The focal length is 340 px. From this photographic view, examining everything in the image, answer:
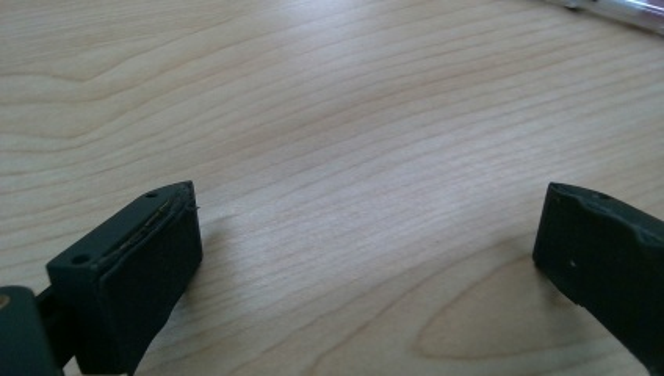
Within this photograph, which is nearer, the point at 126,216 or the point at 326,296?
the point at 126,216

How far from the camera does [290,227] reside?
97mm

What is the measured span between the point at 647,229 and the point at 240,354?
87 mm

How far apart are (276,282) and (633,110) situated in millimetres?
129

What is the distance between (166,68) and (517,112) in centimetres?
12.5

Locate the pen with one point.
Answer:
[619,11]

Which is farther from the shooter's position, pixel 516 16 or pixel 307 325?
pixel 516 16

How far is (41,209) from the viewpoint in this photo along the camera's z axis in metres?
0.101

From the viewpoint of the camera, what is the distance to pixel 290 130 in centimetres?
11.1

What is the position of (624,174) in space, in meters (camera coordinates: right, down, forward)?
(0.090, -0.004, 0.103)

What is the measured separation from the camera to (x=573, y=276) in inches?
2.84

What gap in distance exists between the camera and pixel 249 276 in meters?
0.092

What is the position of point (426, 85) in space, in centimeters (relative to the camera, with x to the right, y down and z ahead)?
(3.4, -3.6, 11.9)

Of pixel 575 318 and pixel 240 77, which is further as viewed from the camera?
pixel 240 77

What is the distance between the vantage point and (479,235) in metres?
0.096

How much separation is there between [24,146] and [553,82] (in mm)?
181

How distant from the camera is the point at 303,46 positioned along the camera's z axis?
127mm

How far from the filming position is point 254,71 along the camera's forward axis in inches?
4.81
